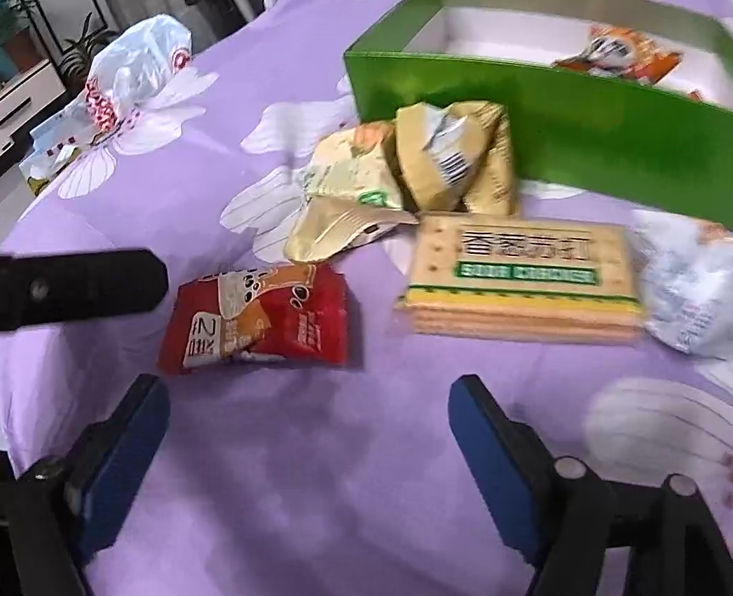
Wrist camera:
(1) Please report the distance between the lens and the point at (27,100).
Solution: I'd say 1.346 metres.
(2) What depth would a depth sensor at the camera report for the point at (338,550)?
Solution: Maybe 0.127 metres.
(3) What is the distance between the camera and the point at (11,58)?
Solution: The camera is 1.278 metres from the point at (11,58).
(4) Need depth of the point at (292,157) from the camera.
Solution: It's roughly 0.270 metres from the lens.
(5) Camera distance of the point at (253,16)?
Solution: 1.184 metres.
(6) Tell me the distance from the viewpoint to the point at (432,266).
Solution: 0.180 metres, roughly.
